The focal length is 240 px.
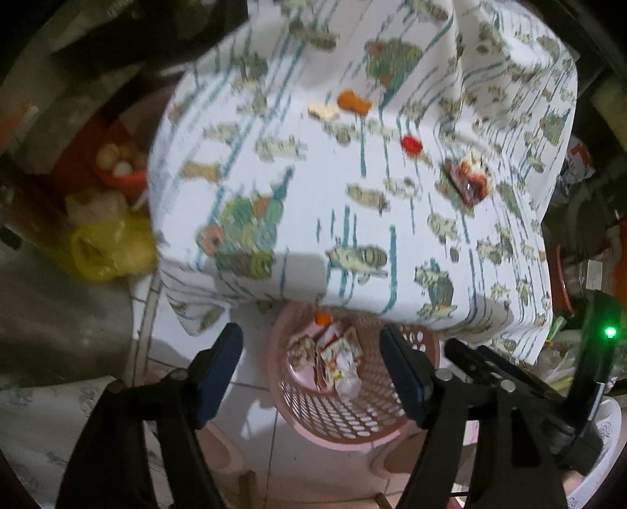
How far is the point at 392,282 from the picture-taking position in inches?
7.49

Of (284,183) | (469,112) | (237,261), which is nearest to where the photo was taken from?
(237,261)

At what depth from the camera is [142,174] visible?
269 millimetres

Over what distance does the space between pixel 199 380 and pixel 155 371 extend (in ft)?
1.516

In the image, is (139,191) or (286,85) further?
(139,191)

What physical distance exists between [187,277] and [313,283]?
10.5 centimetres

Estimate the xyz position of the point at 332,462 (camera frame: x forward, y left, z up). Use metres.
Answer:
(0.399, -0.047, -0.445)

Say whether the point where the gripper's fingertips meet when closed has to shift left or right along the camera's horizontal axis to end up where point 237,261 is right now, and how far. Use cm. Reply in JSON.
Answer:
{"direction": "left", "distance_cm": 5.5}

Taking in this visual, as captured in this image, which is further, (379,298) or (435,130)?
(435,130)

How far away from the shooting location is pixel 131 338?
1.176 ft

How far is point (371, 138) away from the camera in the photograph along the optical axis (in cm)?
25.4

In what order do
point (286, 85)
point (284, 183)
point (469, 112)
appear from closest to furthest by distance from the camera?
point (284, 183)
point (286, 85)
point (469, 112)

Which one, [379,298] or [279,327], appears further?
[279,327]

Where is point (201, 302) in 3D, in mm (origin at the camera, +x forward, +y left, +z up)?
(278, 139, -49)

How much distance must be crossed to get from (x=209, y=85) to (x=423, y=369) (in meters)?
0.329

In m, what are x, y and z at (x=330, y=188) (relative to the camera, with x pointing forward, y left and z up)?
(0.211, -0.017, 0.068)

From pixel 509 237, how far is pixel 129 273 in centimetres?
59.2

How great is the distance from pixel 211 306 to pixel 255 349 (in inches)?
6.86

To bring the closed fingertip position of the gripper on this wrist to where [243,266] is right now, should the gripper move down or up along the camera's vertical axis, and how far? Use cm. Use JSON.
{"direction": "up", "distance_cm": 3.3}

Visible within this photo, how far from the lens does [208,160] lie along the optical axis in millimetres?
196

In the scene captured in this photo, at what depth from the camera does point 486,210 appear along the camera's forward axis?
0.261 m

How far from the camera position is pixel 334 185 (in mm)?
213

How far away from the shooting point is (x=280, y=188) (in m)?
0.200

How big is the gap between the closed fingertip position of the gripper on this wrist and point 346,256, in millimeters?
77

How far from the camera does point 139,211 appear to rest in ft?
1.077

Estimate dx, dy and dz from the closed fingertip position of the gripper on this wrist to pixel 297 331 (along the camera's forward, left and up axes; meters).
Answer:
(0.341, 0.029, -0.103)

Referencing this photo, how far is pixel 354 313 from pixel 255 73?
0.292 m
